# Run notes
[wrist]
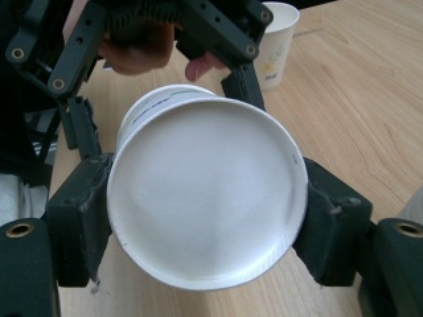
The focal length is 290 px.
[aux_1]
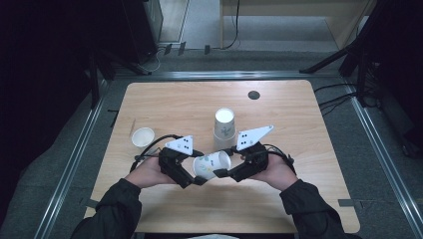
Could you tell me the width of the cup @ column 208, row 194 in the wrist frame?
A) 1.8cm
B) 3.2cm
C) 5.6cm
C
